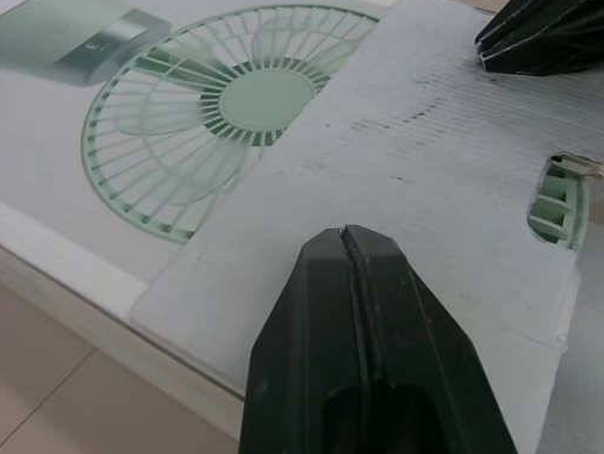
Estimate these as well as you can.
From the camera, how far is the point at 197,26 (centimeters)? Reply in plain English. Estimated at 17.1 centimeters.
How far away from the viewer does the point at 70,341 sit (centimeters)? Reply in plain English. 19.8 centimeters.
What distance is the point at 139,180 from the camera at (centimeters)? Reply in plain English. It's roughly 12.6 centimeters from the lens.
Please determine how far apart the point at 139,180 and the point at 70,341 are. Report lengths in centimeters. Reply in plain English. 10.8 centimeters
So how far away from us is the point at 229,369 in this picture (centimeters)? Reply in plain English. The depth is 9.0 centimeters.
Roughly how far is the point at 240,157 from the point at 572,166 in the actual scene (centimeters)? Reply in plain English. I get 8.7 centimeters.
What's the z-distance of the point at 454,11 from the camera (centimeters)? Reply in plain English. It's 16.1 centimeters away.
